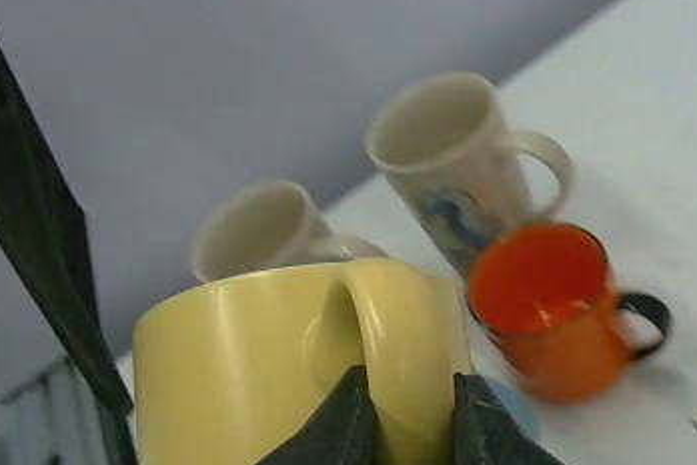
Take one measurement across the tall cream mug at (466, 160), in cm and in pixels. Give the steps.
True size ≈ 8.3 cm
Edge pixels: (408, 205), (508, 129)
Size in pixels = √((508 - 408)² + (205 - 129)²) = 126 px
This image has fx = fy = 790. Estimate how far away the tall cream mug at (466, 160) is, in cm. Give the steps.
Distance from the camera = focal length · true size / size in pixels = 790 · 8.3 / 126 = 52.0 cm
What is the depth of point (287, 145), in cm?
74.0
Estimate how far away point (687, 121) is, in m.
0.62
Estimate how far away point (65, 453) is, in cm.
67.7
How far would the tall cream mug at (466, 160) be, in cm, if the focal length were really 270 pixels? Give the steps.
Distance from the camera = focal length · true size / size in pixels = 270 · 8.3 / 126 = 17.8 cm
